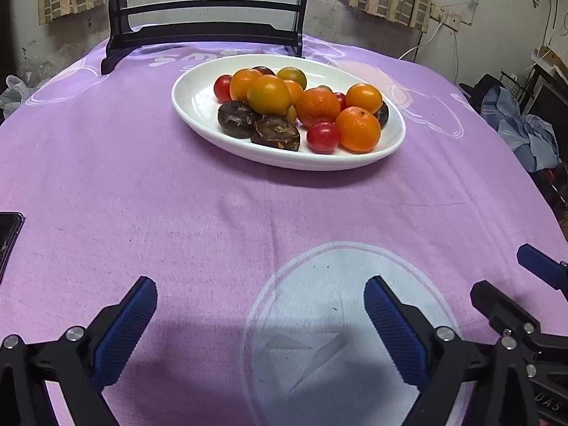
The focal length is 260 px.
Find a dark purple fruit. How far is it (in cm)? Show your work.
Position in the image: (276, 132)
Edges: (255, 127), (300, 137)
Size in pixels = sqrt((300 - 255)**2 + (137 - 127)**2) = 46 px
Physical size ~ 3.9 cm
Distance = focal length * physical size / size in pixels = 260 * 3.9 / 46 = 22.0 cm
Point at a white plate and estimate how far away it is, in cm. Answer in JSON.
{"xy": [194, 99], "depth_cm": 26.8}
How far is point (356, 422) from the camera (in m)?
0.100
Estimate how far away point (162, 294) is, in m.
0.143
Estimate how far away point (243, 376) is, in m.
0.118
